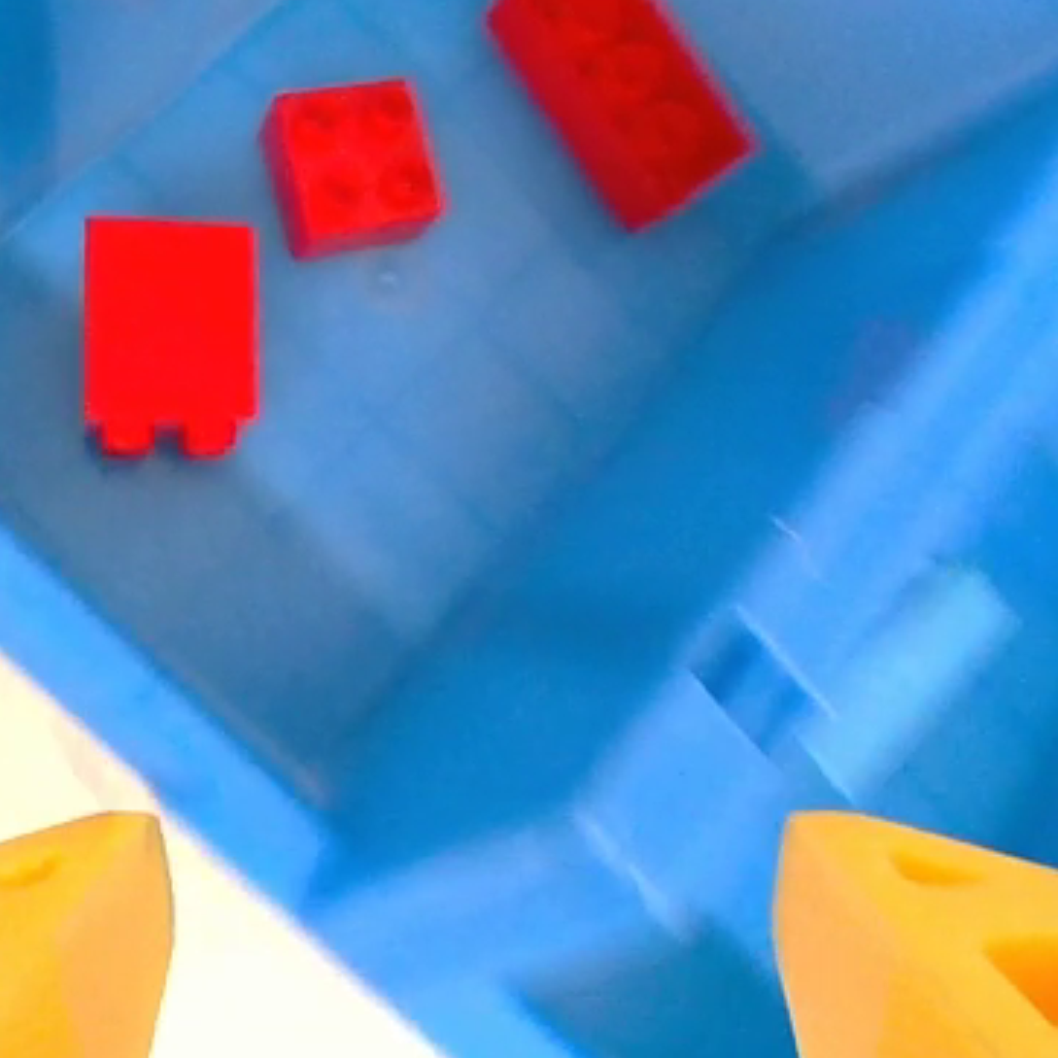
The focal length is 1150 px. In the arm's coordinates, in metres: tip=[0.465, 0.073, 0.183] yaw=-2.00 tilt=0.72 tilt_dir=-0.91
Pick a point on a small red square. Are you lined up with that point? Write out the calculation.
Small red square: pixel (348, 147)
Going straight down, the gripper lands at: (235, 759)
Error right in the picture ≈ 0.026 m
Error up in the picture ≈ 0.123 m
Picture right, in the arm's axes = (cos(yaw), sin(yaw)) = (cos(-2.00), sin(-2.00)) = (-0.416, -0.909)
Picture up, in the arm's axes = (-sin(yaw), cos(yaw)) = (0.909, -0.416)
Move = error right × picture right + error up × picture up = 0.026 × (-0.416, -0.909) + 0.123 × (0.909, -0.416) = (0.101, -0.075) m
New position = tip + move = (0.465, 0.073) + (0.101, -0.075) = (0.566, -0.002) m
Length of the move = √(0.101² + (-0.075)²) = 0.126 m
Lined up (within 0.02 m)? 0.126 ≥ 0.02, so no
